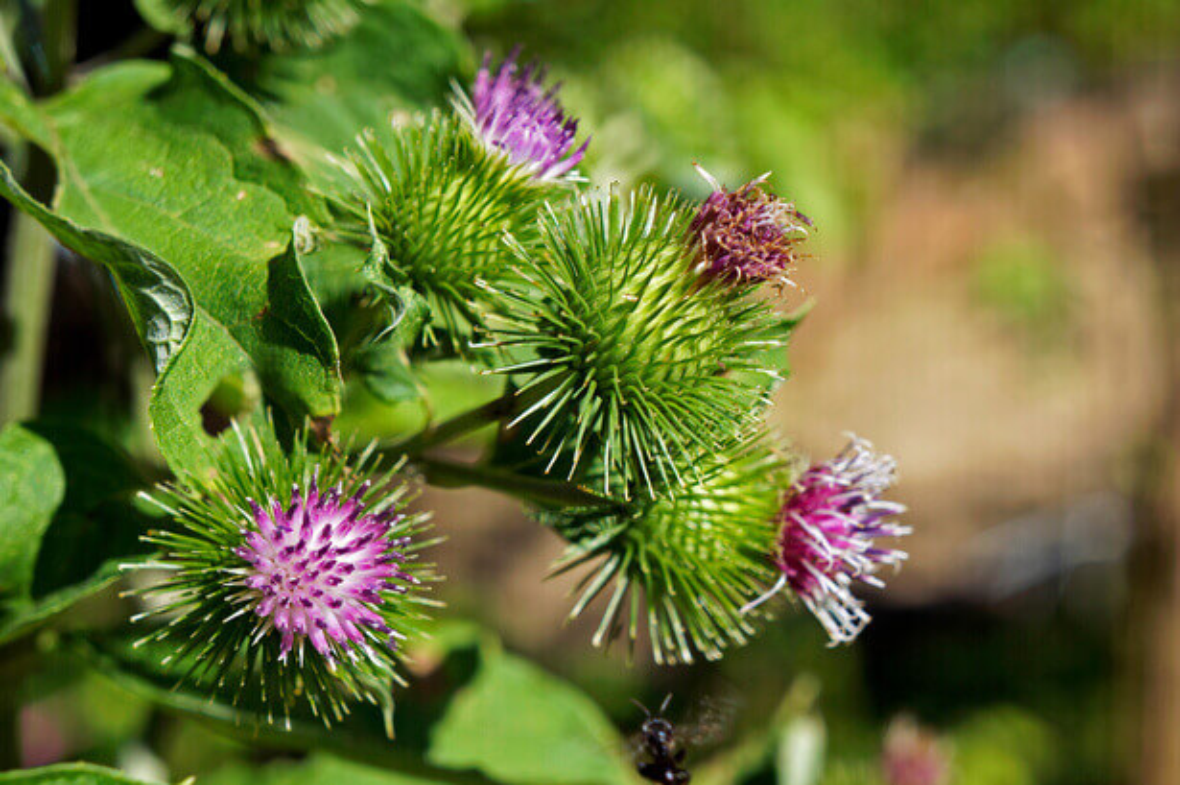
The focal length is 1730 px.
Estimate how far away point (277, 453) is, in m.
0.167
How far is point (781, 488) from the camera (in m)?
0.185
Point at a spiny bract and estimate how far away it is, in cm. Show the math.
Position in the image: (286, 574)
Edges: (183, 475), (398, 678)
Size in the image = sqrt((398 - 183)^2 + (678 - 475)^2) = 296 px
Real size: about 2.8 cm
Depth = focal length * real size / size in the image = 1730 * 2.8 / 296 = 16.4 cm
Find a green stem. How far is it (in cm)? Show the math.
Position in the image: (511, 484)
Edges: (415, 465), (618, 503)
Size in the image = sqrt((618 - 415)^2 + (503 - 465)^2) = 207 px
Real size: about 2.1 cm
Depth = focal length * real size / size in the image = 1730 * 2.1 / 207 = 17.6 cm
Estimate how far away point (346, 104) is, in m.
0.206
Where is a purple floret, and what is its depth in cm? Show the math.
Position in the image: (837, 536)
Edges: (831, 642), (860, 440)
Size in the image = sqrt((860 - 831)^2 + (642 - 440)^2) = 204 px
Real size: about 2.2 cm
Depth = focal length * real size / size in the image = 1730 * 2.2 / 204 = 18.7 cm
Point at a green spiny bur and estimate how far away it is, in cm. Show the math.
Position in the image: (682, 555)
Edges: (570, 615), (789, 482)
Size in the image = sqrt((789 - 570)^2 + (615 - 482)^2) = 256 px
Real size: about 2.7 cm
Depth = focal length * real size / size in the image = 1730 * 2.7 / 256 = 18.2 cm
